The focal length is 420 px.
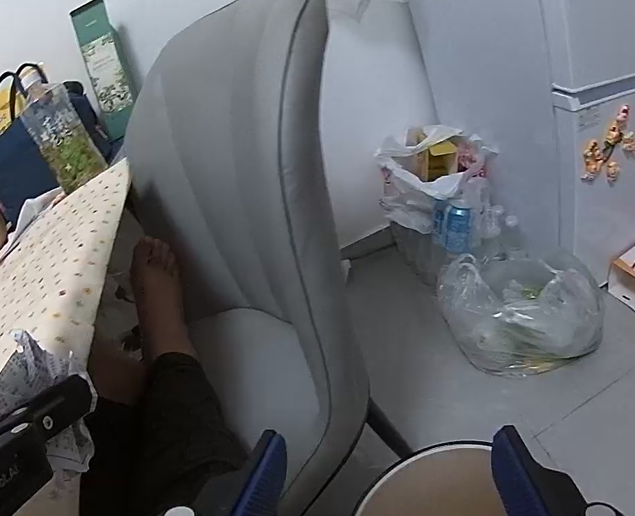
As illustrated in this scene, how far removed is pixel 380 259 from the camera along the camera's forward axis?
1.371m

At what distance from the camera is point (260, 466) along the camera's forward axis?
3.72 inches

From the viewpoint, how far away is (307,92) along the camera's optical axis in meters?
0.330

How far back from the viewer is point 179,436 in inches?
16.17

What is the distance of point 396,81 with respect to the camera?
1.120 meters

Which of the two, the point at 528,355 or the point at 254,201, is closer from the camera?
the point at 254,201

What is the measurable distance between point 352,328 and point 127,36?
0.923 metres

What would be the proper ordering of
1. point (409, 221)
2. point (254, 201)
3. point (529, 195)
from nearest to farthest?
point (254, 201) → point (529, 195) → point (409, 221)

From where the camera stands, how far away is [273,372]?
0.568 metres

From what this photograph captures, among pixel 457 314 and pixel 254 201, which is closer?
pixel 254 201

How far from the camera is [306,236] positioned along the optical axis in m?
0.353

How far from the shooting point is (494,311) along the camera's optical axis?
2.705 feet

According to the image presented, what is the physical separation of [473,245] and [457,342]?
0.755ft

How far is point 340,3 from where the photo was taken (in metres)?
0.952

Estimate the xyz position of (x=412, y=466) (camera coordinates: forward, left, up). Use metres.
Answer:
(0.419, -0.102, -0.231)

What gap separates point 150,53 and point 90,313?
0.832 m

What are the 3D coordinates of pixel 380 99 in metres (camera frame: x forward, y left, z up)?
(1.142, -0.164, 0.457)

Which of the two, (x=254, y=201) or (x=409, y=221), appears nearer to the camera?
(x=254, y=201)

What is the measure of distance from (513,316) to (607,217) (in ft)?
1.151

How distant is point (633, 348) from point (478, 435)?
44.8 centimetres

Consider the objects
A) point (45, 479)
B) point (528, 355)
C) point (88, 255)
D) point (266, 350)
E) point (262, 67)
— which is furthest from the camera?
point (528, 355)

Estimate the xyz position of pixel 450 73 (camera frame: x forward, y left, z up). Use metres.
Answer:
(0.974, -0.317, 0.487)

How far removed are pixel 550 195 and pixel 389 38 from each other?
23.94 inches
